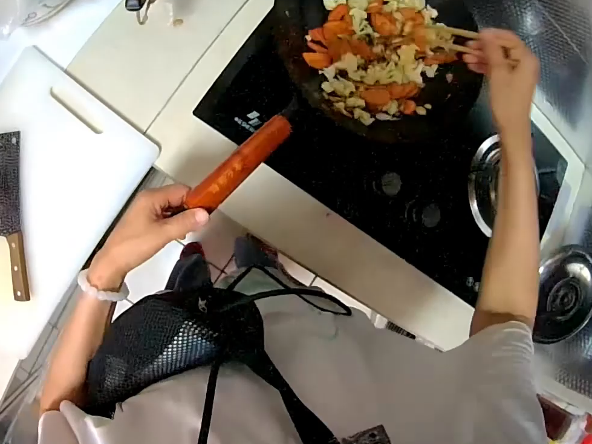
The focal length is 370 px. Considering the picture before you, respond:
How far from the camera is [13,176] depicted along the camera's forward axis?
486mm

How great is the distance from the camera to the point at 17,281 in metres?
0.486

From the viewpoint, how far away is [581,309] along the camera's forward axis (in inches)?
22.57

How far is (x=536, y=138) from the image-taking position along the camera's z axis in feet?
2.237

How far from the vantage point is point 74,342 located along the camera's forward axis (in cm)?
32.5

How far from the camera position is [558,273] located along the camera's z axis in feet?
2.039

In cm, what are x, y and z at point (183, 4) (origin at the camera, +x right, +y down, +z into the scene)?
(-19.3, -37.7, 54.5)

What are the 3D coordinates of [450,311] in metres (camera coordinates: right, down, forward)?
(0.289, 0.173, 0.641)

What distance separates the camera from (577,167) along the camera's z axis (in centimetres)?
73.8

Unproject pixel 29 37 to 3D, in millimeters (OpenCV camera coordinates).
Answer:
(-477, -316, 474)

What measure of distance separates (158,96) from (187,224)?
304 mm

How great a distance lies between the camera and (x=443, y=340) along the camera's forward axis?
0.642 meters

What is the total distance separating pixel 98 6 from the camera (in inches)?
19.44

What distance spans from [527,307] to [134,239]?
16.74 inches
